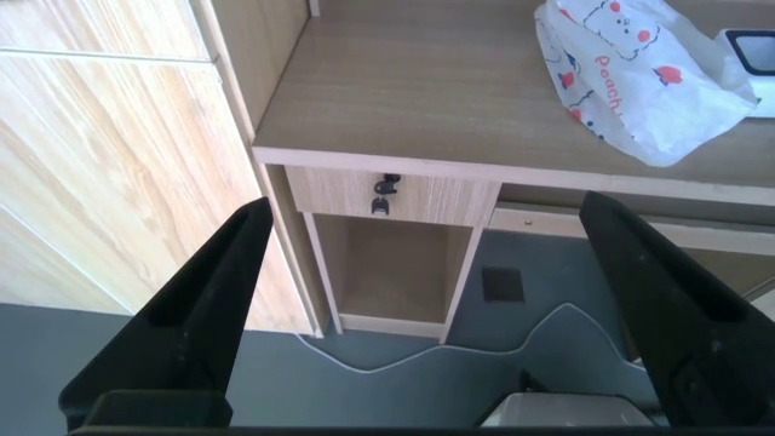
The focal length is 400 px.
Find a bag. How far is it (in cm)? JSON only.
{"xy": [655, 79], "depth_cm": 43.3}
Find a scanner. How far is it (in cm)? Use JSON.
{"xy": [756, 49], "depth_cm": 53.8}
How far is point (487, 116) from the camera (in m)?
0.539
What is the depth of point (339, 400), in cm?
100.5
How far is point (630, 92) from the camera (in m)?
0.453
